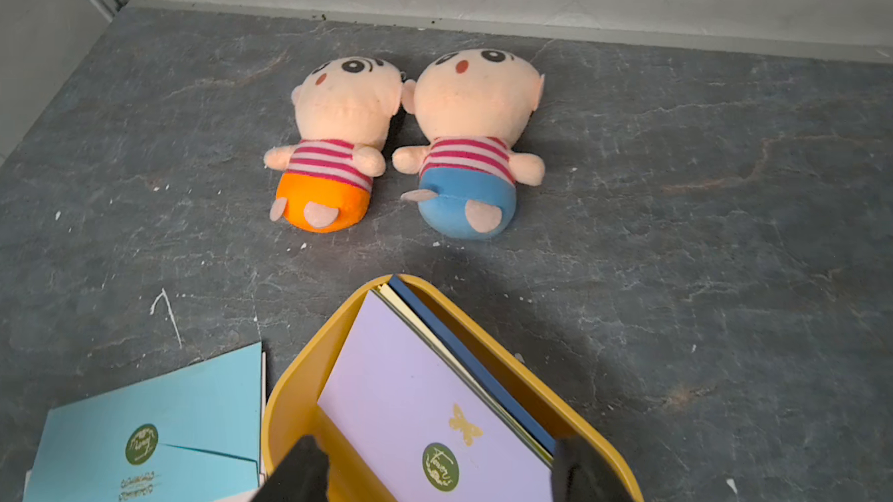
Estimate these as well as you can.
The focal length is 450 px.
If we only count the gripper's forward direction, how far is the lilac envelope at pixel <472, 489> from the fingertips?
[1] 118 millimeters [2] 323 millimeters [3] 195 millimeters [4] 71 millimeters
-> 1
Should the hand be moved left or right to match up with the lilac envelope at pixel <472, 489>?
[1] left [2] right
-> 2
